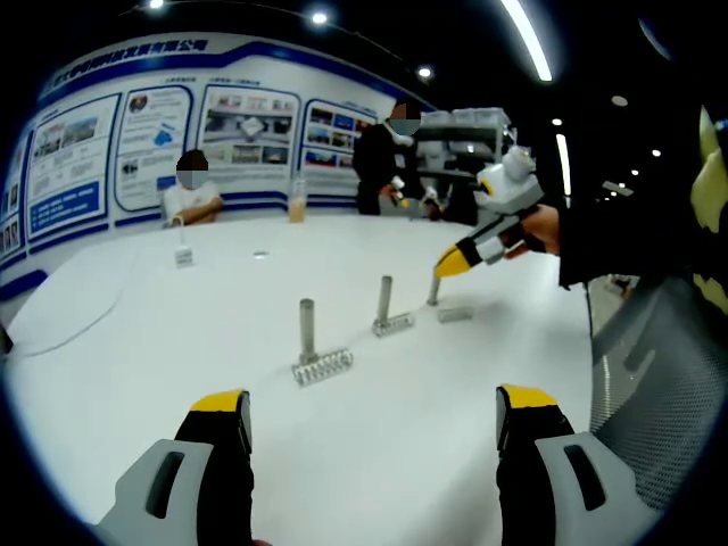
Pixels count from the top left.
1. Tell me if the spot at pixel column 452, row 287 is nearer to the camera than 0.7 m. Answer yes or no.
yes
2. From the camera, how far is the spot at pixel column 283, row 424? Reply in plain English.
The spot at pixel column 283, row 424 appears at a camera distance of 0.14 m.
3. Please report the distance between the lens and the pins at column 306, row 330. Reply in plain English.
The distance from the camera to the pins at column 306, row 330 comes out to 0.19 m.
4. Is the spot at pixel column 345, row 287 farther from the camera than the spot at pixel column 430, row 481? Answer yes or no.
yes
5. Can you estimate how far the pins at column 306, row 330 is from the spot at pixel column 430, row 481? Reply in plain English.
The spot at pixel column 430, row 481 and the pins at column 306, row 330 sit about 0.15 m from each other.
